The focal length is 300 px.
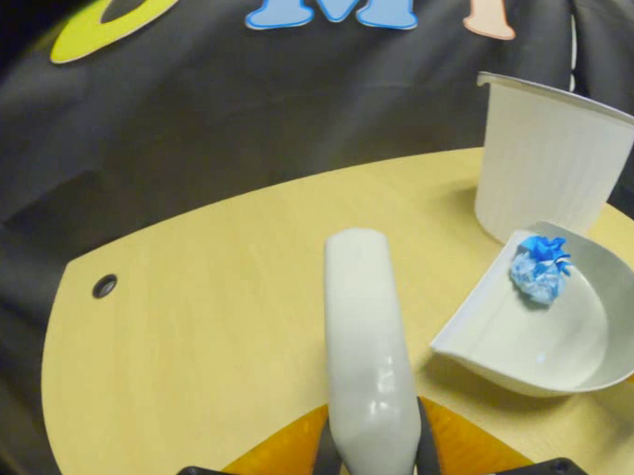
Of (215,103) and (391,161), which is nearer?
(215,103)

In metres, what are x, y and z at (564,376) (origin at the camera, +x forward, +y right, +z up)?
(0.155, 0.202, -0.129)

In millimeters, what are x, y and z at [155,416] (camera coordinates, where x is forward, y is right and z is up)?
(183, -152, -164)

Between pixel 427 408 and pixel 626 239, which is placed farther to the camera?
pixel 626 239

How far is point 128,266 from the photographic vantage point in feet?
1.201

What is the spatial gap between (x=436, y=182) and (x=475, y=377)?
1.240 ft

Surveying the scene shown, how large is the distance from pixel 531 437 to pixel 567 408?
0.157 ft

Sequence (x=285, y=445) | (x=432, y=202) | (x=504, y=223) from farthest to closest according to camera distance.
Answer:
1. (x=432, y=202)
2. (x=504, y=223)
3. (x=285, y=445)

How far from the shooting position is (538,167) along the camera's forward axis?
8.98 inches

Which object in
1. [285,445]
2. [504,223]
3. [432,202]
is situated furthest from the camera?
[432,202]

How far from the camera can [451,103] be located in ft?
1.666

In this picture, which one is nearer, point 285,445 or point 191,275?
point 285,445

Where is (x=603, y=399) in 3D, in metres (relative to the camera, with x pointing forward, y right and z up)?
(0.125, 0.245, -0.157)

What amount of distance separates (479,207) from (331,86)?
0.320m

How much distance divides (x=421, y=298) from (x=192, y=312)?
23.5cm

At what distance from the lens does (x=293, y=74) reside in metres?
0.402

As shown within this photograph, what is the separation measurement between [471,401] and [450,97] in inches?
23.43

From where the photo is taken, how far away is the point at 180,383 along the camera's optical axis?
0.699ft

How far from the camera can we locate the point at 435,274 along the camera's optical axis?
0.292 meters

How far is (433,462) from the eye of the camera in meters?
0.067

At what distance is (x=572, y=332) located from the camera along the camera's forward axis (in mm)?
188

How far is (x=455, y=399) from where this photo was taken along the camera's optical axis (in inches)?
6.91

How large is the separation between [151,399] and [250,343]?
0.387 ft
